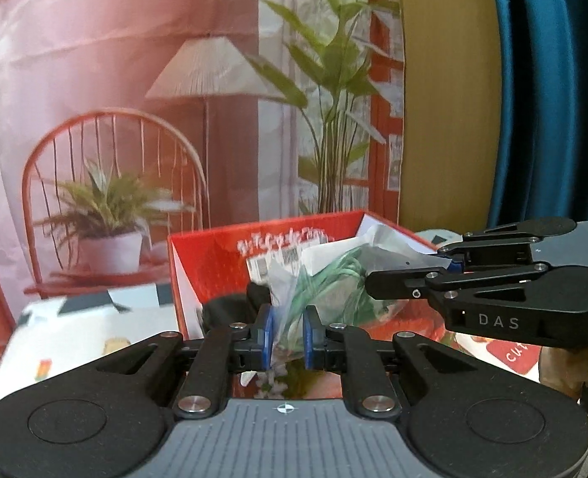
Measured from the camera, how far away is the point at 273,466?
4.3cm

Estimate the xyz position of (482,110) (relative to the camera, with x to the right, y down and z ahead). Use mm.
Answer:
(511, -345, 689)

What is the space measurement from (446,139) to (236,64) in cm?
55.7

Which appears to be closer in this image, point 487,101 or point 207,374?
point 207,374

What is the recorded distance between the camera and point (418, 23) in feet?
2.069

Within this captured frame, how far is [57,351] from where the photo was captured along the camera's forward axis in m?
0.330

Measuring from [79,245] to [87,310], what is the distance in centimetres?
18.0

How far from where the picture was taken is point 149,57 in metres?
0.474

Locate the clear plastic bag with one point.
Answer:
(325,286)

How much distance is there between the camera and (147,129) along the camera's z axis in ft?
1.727

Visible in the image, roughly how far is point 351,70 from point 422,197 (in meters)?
0.384

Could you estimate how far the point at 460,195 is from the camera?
0.781 m

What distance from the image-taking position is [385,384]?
6.7 cm

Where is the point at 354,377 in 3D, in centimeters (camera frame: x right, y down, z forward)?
(1.5, 3.3, 7.0)

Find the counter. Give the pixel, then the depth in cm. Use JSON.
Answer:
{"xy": [82, 331], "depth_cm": 37.8}

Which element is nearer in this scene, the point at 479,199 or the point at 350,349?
the point at 350,349

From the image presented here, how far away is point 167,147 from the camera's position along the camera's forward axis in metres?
0.554

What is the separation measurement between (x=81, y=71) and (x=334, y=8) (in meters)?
0.545
